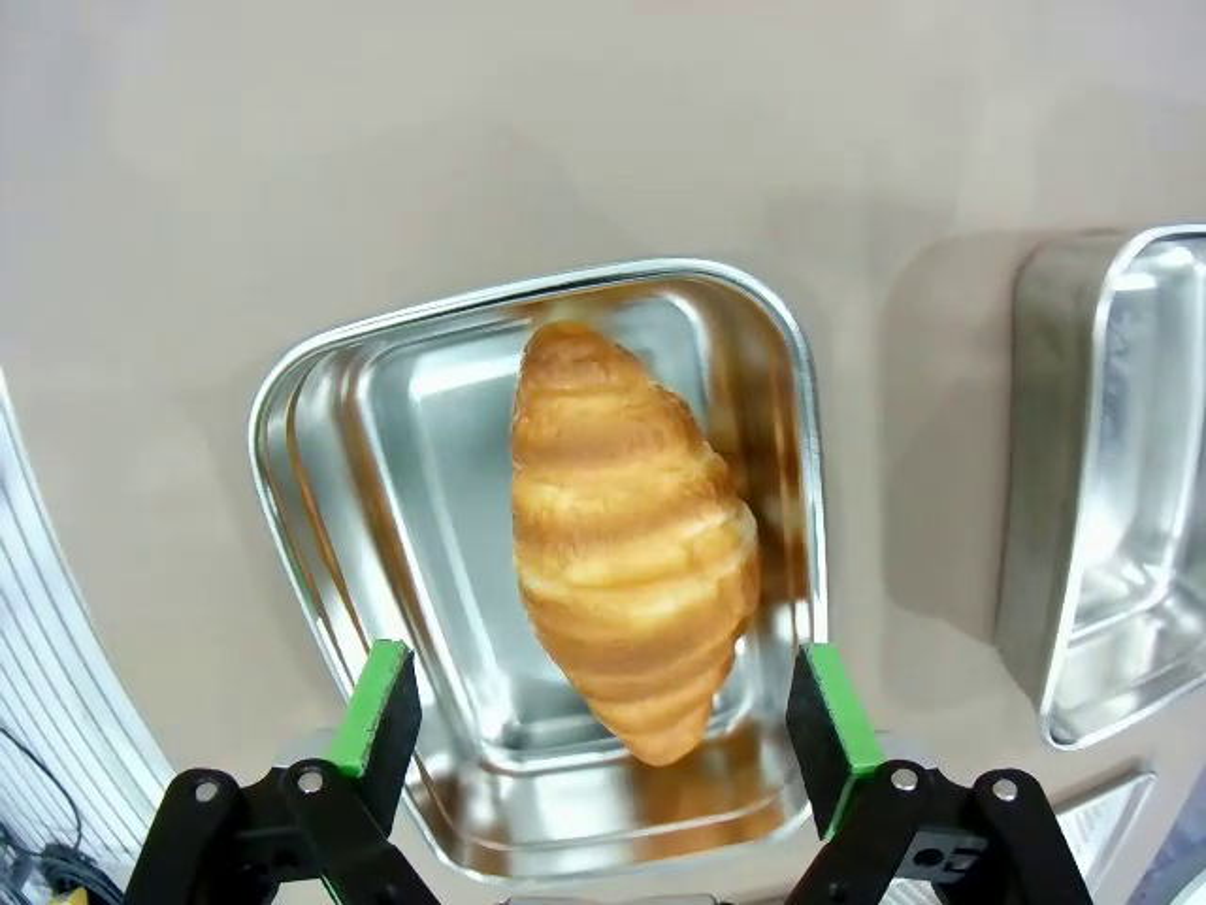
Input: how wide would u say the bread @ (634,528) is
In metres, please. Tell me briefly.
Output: The real-world width of the bread @ (634,528) is close to 0.062 metres.
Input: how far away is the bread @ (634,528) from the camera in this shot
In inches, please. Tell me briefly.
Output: The range from the camera to the bread @ (634,528) is 6.4 inches.
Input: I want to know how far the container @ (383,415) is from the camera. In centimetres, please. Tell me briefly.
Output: The camera sees the container @ (383,415) at a depth of 19.2 centimetres.
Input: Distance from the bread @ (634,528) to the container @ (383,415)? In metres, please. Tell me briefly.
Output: Taking depth into account, the container @ (383,415) and the bread @ (634,528) are 0.083 metres apart.
